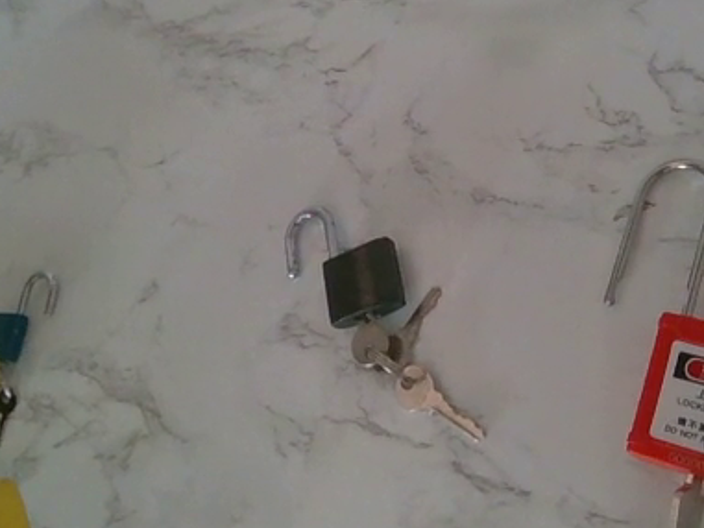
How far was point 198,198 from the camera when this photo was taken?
361 millimetres

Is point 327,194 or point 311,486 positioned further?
point 327,194

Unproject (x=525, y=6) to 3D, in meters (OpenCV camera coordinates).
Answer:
(0.075, -0.111, 0.306)

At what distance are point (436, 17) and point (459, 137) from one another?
0.215 ft

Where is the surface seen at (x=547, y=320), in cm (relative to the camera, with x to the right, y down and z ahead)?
(7.0, 2.0, 26.0)

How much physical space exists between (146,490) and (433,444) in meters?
0.133

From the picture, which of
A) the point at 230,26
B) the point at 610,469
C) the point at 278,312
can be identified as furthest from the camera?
the point at 230,26

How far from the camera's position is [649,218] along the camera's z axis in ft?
0.832

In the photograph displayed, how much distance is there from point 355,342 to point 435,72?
0.408 feet

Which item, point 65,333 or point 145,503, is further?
point 65,333

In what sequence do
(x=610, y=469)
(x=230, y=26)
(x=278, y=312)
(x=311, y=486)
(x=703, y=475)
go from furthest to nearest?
(x=230, y=26), (x=278, y=312), (x=311, y=486), (x=610, y=469), (x=703, y=475)

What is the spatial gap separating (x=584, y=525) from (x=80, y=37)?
1.313 feet

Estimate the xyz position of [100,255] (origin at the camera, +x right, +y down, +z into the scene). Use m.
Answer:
(-0.130, -0.005, 0.382)

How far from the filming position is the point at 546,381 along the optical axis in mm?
253

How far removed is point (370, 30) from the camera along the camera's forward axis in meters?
0.344

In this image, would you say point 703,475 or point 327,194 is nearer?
point 703,475

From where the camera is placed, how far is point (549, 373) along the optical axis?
0.831 feet

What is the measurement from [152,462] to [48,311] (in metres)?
0.112

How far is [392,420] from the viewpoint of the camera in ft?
0.905

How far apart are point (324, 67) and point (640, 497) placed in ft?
0.766

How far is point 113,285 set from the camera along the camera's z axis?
370mm

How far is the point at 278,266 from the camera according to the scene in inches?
12.78

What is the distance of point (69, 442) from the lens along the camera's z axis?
35.0cm
